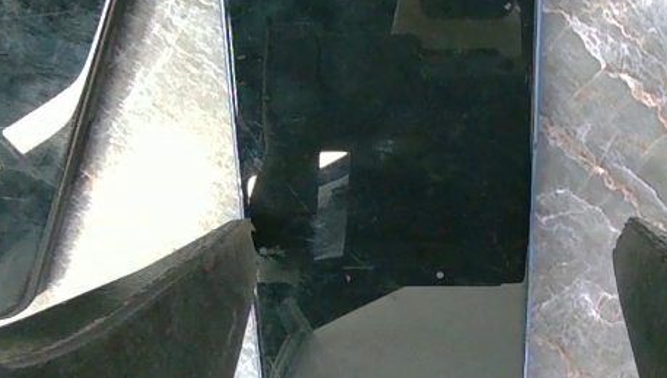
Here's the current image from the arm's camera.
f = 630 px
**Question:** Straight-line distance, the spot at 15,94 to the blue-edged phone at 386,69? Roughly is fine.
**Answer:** approximately 8 centimeters

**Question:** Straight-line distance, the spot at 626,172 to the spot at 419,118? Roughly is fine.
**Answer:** approximately 6 centimeters

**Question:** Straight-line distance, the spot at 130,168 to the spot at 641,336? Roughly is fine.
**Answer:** approximately 13 centimeters

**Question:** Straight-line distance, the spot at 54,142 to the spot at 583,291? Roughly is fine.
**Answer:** approximately 14 centimeters

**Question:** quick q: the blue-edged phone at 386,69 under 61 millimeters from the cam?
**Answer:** no

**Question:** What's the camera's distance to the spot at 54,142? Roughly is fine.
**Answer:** approximately 16 centimeters

